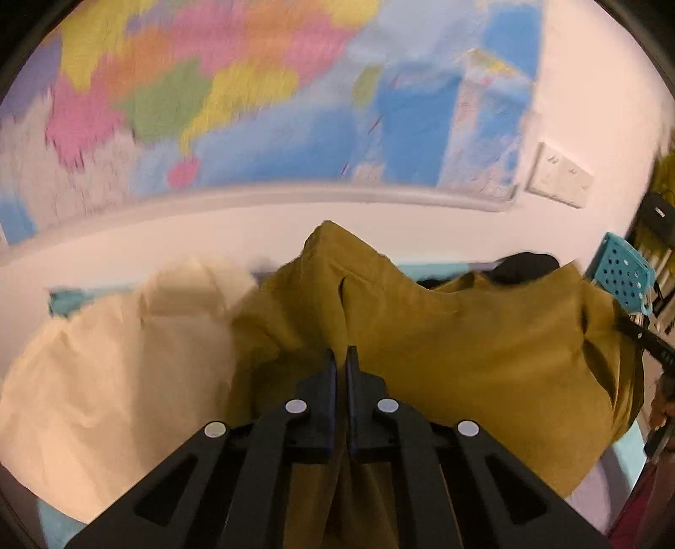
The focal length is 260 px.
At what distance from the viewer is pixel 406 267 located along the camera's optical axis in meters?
0.348

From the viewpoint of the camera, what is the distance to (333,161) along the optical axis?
23.7 cm

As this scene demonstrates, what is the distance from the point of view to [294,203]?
0.851 feet

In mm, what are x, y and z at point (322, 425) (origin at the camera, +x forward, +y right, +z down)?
(72, -5, 42)

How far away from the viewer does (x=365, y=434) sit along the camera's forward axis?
0.225 feet

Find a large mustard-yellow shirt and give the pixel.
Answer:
(463, 346)

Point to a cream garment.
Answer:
(105,371)

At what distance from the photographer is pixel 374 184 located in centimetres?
26.6

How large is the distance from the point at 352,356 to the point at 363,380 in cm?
1.8

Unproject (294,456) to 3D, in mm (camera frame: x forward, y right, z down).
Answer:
(65, -13, 49)

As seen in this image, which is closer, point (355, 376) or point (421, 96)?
point (355, 376)

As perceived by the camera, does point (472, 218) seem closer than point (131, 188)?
No

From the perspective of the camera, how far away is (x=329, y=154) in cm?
23.1

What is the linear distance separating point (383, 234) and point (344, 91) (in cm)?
17.8

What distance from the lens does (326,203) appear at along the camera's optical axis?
0.269 m

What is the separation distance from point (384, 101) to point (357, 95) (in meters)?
0.028

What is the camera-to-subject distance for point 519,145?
258mm

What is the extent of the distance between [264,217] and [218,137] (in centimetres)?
10.0

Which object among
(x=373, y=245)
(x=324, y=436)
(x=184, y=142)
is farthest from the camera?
(x=373, y=245)
